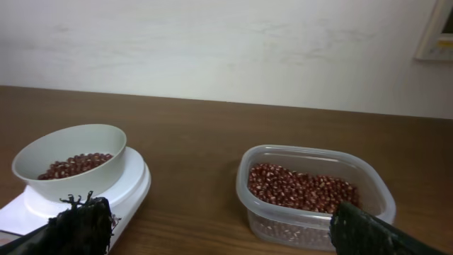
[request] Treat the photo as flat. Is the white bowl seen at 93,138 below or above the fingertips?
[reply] Above
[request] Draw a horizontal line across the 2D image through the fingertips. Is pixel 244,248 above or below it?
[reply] Below
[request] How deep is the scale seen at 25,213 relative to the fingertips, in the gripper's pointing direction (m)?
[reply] Approx. 0.127 metres
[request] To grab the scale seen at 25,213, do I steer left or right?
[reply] Left
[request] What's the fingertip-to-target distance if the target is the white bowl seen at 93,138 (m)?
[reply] Approx. 0.307 metres
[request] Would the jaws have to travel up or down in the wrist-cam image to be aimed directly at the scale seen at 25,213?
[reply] Down
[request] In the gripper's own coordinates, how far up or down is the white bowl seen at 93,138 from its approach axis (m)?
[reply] 0.082 metres down
